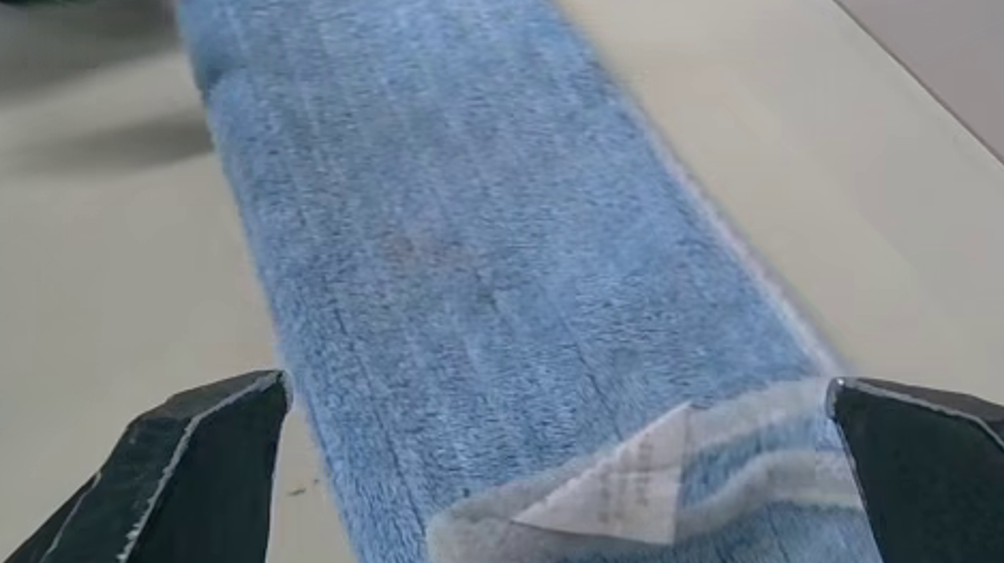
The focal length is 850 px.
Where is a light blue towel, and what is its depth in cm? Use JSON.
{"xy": [446, 268], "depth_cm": 21.1}
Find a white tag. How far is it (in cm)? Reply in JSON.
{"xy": [615, 484], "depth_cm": 18.1}
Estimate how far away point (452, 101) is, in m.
0.244
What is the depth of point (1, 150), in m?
0.218
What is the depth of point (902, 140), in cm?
25.6
